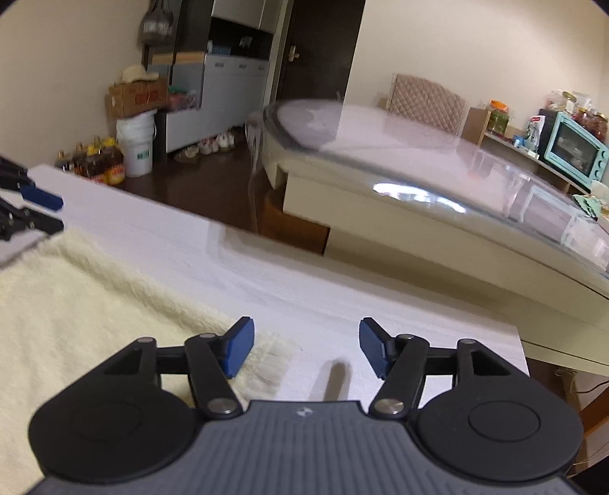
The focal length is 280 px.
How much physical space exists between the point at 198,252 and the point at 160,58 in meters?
2.49

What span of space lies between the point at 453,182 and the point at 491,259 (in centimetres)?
8.1

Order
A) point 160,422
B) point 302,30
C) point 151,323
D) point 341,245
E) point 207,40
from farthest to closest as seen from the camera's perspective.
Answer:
point 302,30 > point 207,40 > point 341,245 > point 151,323 > point 160,422

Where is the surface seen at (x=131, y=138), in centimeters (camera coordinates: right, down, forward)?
(-119.6, -82.3, 155.6)

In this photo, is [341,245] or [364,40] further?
[364,40]

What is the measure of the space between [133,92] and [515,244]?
6.817 feet

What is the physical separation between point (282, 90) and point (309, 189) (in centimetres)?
331.8

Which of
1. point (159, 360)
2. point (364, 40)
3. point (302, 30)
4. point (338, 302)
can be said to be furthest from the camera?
point (302, 30)

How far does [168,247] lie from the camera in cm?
23.3

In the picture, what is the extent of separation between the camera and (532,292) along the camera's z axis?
22.4 cm

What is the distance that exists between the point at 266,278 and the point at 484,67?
169.8cm

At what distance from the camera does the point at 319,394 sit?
0.494 feet

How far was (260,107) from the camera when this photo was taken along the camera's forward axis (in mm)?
2926

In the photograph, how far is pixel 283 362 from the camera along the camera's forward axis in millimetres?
165

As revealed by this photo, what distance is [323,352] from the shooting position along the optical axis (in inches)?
6.91

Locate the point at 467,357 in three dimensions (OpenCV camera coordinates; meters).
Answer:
(0.049, 0.030, 0.072)

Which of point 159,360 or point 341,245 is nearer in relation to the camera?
point 159,360

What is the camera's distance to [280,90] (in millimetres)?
2940

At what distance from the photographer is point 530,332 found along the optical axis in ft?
0.84

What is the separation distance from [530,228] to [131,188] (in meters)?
2.01

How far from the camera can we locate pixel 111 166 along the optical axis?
145.4cm

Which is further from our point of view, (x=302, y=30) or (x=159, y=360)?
(x=302, y=30)

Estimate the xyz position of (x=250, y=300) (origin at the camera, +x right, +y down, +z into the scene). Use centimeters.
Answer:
(-4.0, 3.1, 20.2)
